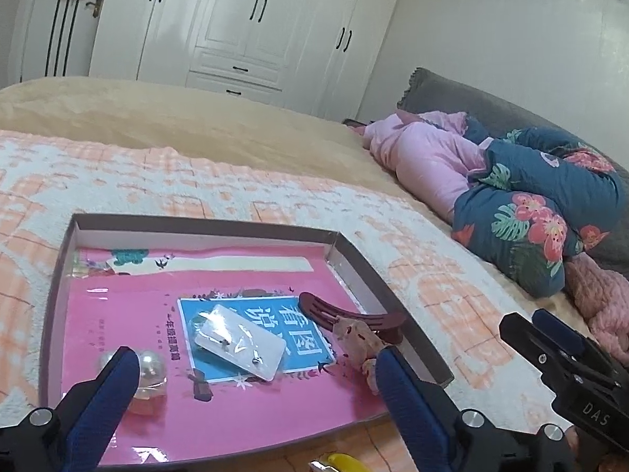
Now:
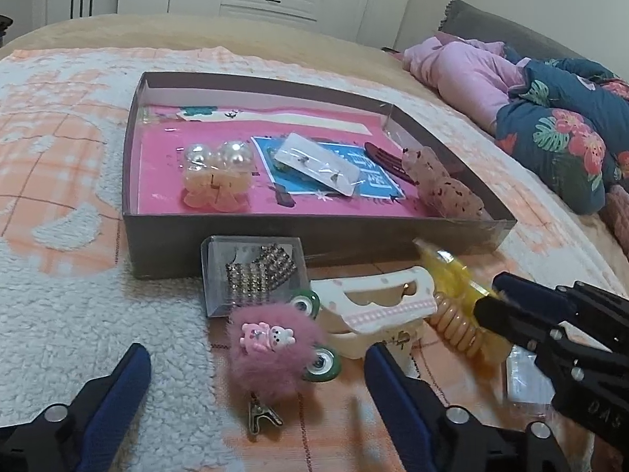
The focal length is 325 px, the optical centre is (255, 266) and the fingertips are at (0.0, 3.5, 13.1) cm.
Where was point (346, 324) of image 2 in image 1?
out of view
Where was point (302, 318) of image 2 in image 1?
out of view
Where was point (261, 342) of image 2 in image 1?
out of view
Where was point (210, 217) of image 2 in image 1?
[114, 467]
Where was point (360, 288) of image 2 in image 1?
out of view
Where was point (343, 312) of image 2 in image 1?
out of view
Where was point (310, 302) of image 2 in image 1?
out of view
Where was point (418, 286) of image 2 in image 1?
out of view
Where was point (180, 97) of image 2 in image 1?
[112, 240]
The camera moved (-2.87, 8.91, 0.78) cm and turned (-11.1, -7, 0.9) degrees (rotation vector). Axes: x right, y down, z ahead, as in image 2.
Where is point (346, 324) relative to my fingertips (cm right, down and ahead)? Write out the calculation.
Match in image 1: out of view, so can't triangulate
Depth by eye ≈ 12.2 cm
Right of the camera = (x - centre x) * depth / focal length = (346 - 255) * 12.2 / 325 = 3.4 cm
Down from the camera = (y - centre y) * depth / focal length = (324 - 266) * 12.2 / 325 = 2.2 cm
Offset = (right, down, depth) - fingertips = (3.4, 2.2, 12.2) - (0.0, 3.5, 13.1) = (3.4, -1.3, -0.9) cm
Would the fingertips close on that exact spot? maybe
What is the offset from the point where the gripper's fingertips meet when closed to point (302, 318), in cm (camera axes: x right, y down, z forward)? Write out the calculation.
Match in image 1: out of view, so can't triangulate
Depth by eye ≈ 11.6 cm
Right of the camera = (x - centre x) * depth / focal length = (302 - 255) * 11.6 / 325 = 1.7 cm
Down from the camera = (y - centre y) * depth / focal length = (318 - 266) * 11.6 / 325 = 1.9 cm
Offset = (right, down, depth) - fingertips = (1.7, 1.9, 11.6) - (0.0, 3.5, 13.1) = (1.7, -1.6, -1.5) cm
Would the fingertips close on that exact spot? no
